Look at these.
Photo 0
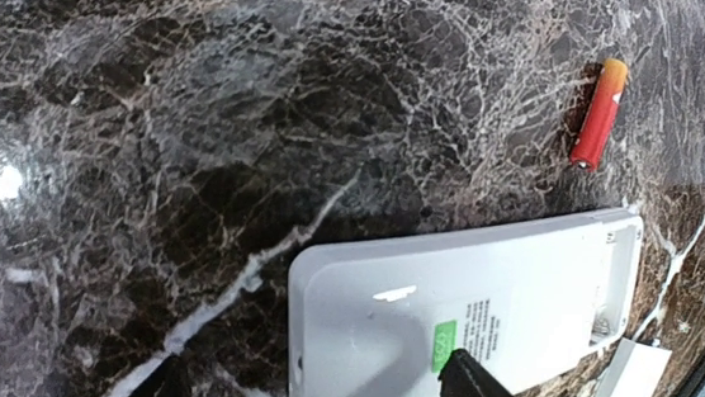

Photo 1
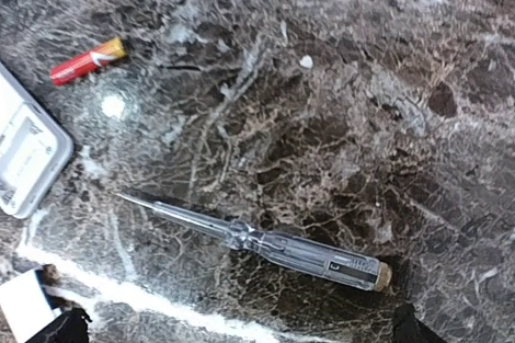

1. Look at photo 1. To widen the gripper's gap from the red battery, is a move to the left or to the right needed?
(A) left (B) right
(B) right
